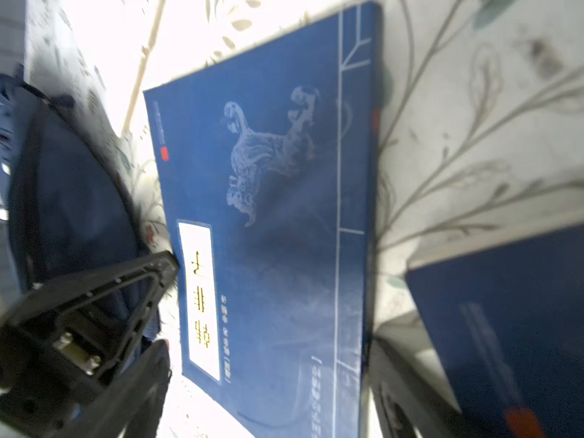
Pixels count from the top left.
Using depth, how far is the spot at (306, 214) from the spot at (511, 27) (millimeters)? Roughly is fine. That's roughly 72mm.
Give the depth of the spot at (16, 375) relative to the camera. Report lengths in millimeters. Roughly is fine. About 105mm.
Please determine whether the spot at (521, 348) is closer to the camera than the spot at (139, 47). yep
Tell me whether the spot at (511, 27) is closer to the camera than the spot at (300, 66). yep
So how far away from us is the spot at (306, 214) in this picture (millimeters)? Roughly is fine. Maybe 98mm.
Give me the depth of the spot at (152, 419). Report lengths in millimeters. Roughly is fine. Somewhere near 79mm.
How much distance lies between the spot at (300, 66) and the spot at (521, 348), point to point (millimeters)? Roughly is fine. Best guess: 98mm.
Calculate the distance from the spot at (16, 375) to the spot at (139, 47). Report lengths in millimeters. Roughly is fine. Close to 166mm.
